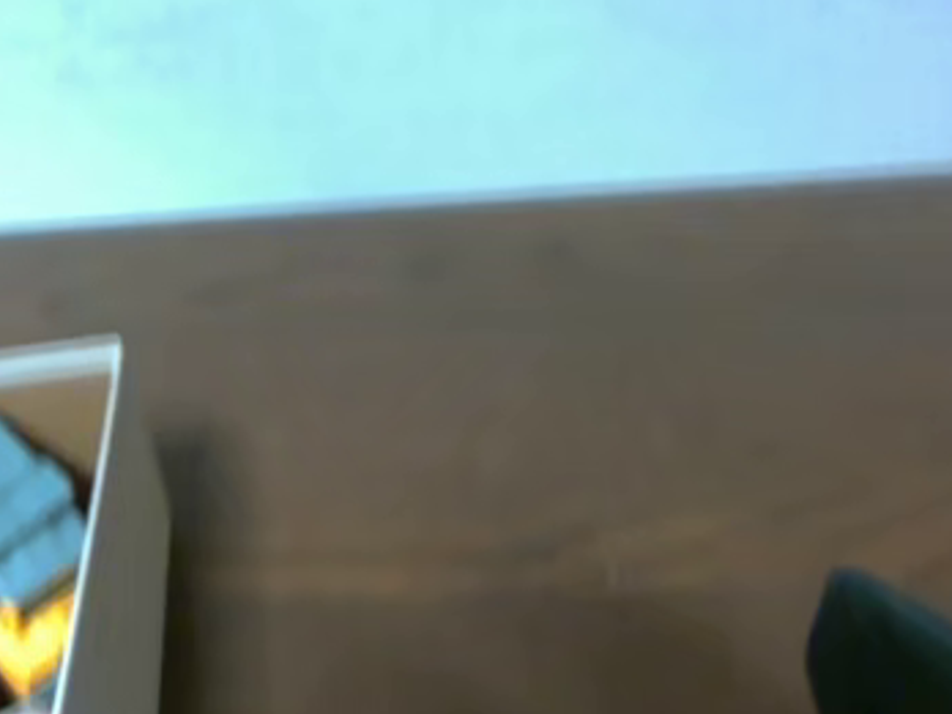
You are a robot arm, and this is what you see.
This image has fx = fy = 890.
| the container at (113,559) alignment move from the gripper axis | 9 cm left / 13 cm down. |
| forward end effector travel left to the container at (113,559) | 16 cm. |
